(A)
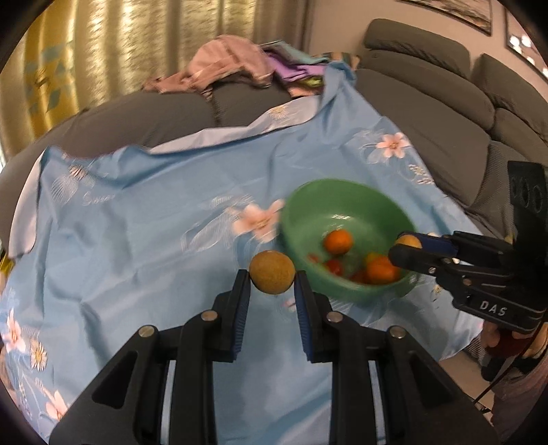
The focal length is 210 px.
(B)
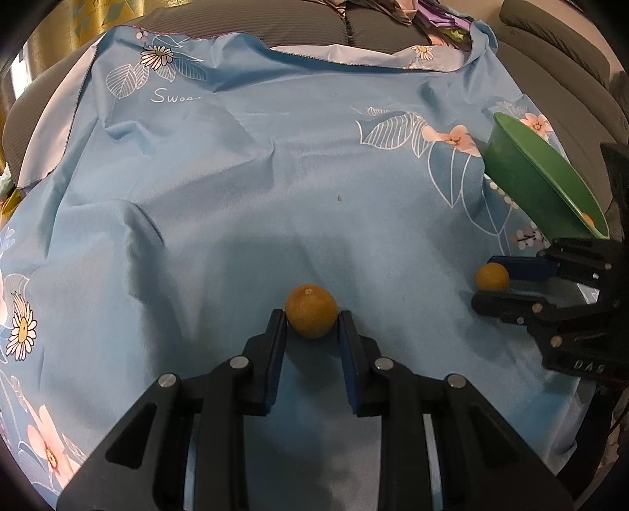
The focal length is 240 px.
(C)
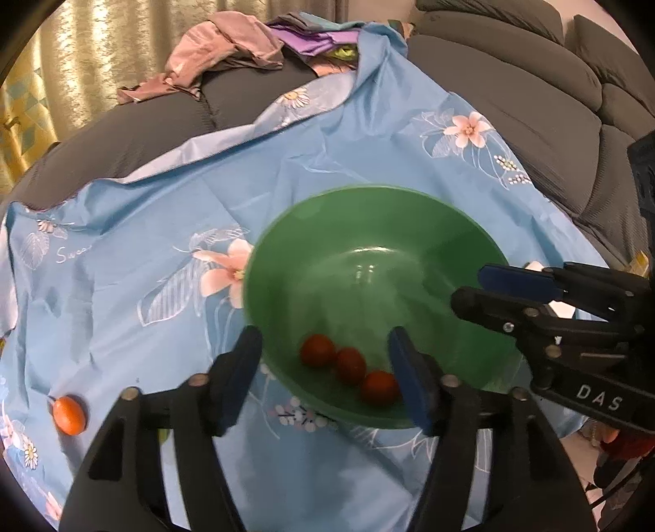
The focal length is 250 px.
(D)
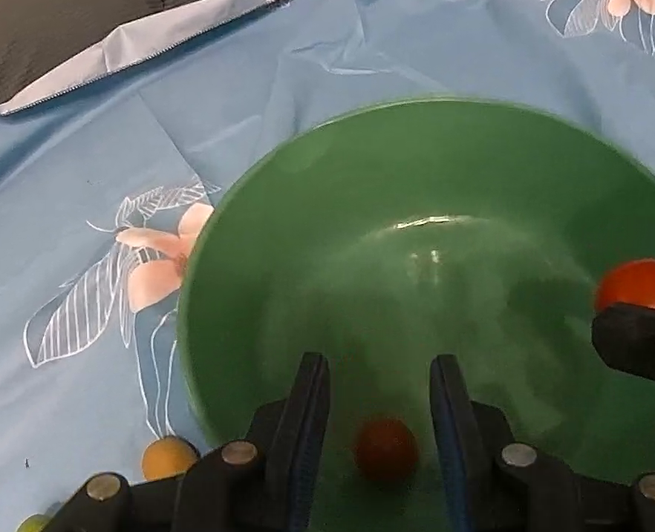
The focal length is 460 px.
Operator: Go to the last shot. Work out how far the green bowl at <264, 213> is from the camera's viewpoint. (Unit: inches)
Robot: Maybe 8.0 inches.
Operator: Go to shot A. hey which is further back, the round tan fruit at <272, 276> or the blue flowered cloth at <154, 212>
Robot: The blue flowered cloth sits farther back.
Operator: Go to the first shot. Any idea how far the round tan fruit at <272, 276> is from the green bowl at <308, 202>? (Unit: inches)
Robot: 9.2 inches or so.
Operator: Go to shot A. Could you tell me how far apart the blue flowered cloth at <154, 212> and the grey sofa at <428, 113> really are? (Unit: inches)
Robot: I get 37.3 inches.
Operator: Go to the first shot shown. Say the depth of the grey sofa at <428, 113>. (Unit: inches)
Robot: It's about 22.4 inches away.
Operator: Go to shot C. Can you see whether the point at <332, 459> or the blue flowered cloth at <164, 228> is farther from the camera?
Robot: I think the blue flowered cloth at <164, 228>.
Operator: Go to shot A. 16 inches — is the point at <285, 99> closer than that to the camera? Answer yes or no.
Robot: No.
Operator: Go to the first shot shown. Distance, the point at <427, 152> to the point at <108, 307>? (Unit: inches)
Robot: They're about 36.3 inches apart.
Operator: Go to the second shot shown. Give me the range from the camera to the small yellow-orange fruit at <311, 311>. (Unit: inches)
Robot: Somewhere near 4.3 inches.
